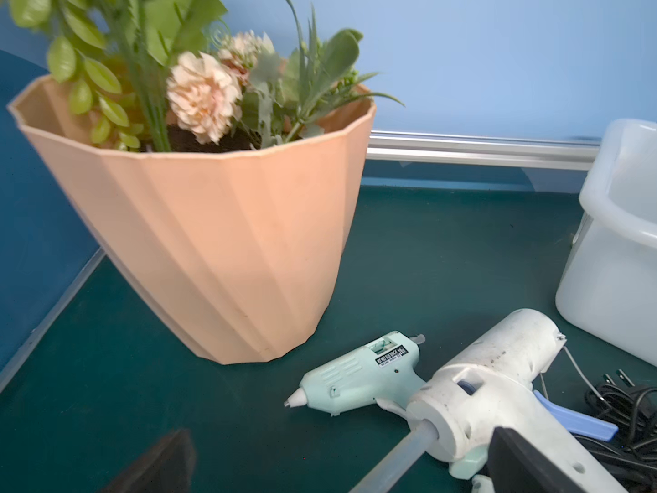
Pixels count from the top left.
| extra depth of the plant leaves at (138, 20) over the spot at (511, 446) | 8 centimeters |
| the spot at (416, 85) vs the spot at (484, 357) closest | The spot at (484, 357) |
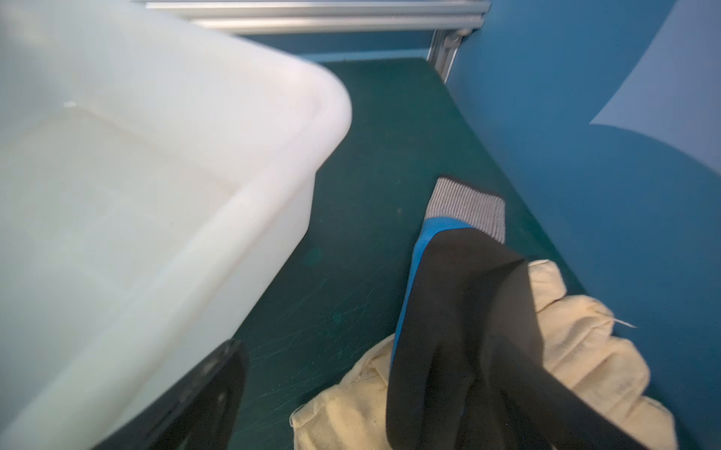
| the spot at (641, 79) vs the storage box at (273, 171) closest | The storage box at (273, 171) |
